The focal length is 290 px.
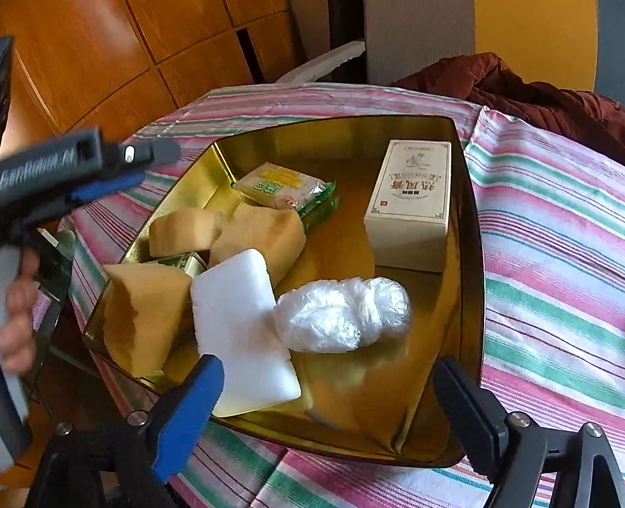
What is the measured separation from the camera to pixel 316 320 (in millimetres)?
144

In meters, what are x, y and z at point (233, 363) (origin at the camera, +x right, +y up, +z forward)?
(-0.046, -0.062, 0.155)

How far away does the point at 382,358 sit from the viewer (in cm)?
17.1

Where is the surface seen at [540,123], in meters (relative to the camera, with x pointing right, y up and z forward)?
(0.360, 0.221, 0.331)

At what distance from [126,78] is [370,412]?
105.2 centimetres

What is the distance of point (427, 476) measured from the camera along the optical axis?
0.116 meters

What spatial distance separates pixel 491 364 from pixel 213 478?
0.193m

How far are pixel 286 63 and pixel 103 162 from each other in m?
1.371

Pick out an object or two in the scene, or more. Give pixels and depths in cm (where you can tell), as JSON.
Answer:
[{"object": "white foam block", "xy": [239, 319], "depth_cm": 16.7}, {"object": "gold tin tray", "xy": [467, 228]}, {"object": "white carton", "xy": [412, 200], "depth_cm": 17.5}, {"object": "green-edged cracker packet", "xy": [282, 185], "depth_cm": 27.7}]

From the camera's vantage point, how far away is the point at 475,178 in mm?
258

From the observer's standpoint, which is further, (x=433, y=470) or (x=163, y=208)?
(x=163, y=208)

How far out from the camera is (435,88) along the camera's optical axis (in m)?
0.441

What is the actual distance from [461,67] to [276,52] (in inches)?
38.81

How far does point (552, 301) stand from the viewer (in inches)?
6.19

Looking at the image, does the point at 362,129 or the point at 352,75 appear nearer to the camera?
the point at 362,129

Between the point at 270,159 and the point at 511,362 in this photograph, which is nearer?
the point at 511,362

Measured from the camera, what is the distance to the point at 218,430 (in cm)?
16.2

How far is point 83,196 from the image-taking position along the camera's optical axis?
0.150 meters
